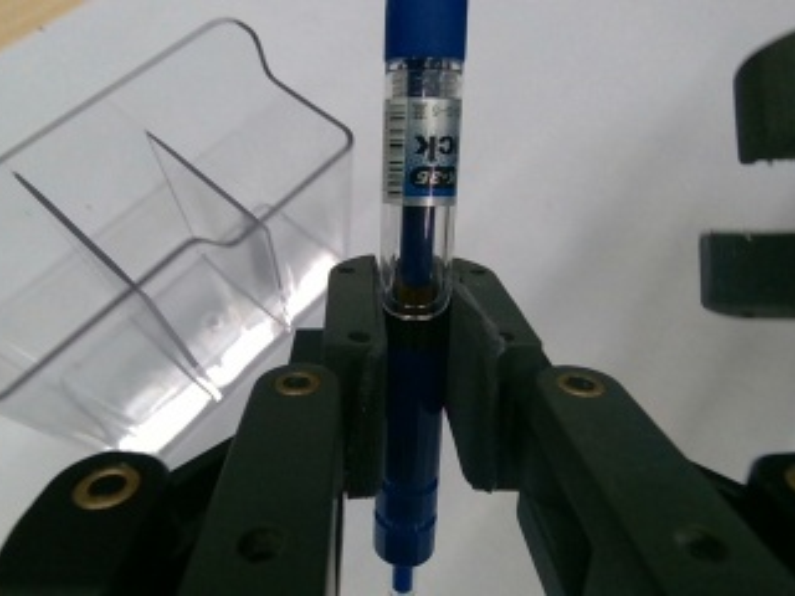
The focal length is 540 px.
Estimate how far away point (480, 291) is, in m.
0.10
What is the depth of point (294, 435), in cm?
6.4
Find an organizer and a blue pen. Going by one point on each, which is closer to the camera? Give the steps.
Organizer: pixel (177, 202), depth: about 21.4 cm
Blue pen: pixel (408, 269), depth: about 9.6 cm
Compare the depths: 9.6 < 21.4
Closer to the camera: blue pen
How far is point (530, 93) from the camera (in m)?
0.31
